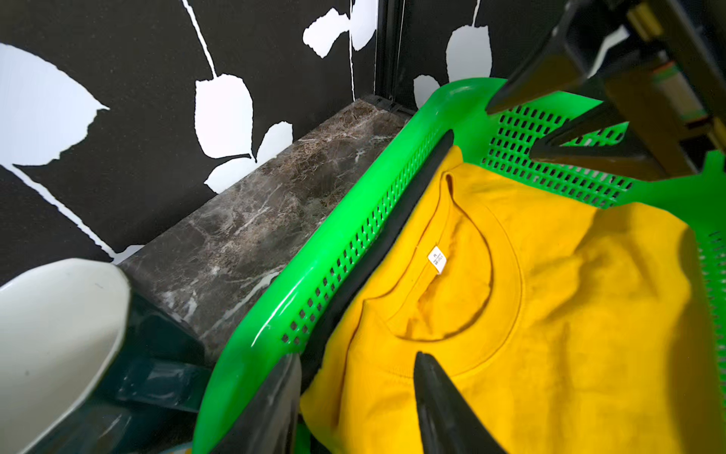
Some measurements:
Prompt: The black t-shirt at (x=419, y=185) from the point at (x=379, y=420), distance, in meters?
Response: I'd say 0.155 m.

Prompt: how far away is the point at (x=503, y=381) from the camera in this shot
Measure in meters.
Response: I'd estimate 0.157 m.

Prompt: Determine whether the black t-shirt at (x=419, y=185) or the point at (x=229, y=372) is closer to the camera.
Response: The point at (x=229, y=372) is in front.

